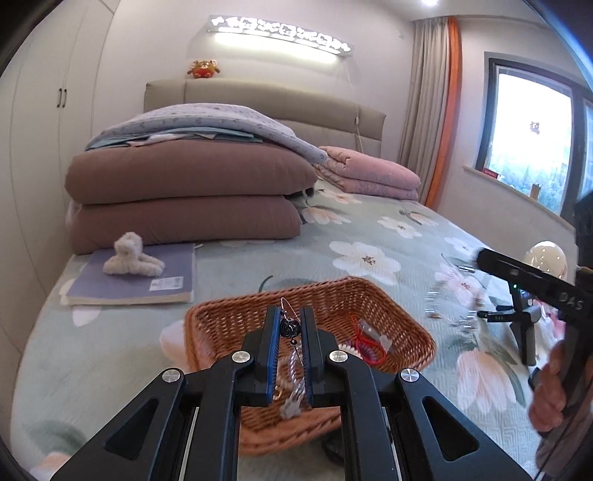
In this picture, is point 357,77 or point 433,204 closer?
point 357,77

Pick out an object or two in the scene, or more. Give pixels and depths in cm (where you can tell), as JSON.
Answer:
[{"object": "brown wicker basket", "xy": [400, 315], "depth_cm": 30.2}, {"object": "glass globe", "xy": [547, 257]}, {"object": "pink blanket", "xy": [371, 174], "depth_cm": 118.5}, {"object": "purple book", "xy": [137, 278], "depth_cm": 34.8}, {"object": "dark bead earring", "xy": [288, 328], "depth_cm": 12.2}, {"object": "small tripod", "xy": [523, 326]}]

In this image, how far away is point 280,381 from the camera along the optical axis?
0.748 feet

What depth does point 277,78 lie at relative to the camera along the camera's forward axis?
1.38m

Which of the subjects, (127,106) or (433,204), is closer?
(127,106)

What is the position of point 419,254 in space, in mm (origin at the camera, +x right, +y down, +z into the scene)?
(402, 6, 644)

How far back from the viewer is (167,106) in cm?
109.2

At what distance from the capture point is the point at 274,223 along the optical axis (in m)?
0.55

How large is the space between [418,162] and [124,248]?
2.29 m

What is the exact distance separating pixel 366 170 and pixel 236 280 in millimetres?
1044

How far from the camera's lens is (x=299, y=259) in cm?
52.1

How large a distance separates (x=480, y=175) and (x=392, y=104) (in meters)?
1.08

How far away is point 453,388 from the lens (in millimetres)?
243

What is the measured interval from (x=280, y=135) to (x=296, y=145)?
0.05m

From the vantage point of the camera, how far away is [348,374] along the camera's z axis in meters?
0.07

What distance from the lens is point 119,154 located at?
0.36 meters

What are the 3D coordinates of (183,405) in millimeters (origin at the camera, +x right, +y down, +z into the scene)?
(-38, 54, 60)

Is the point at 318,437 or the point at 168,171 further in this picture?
the point at 168,171
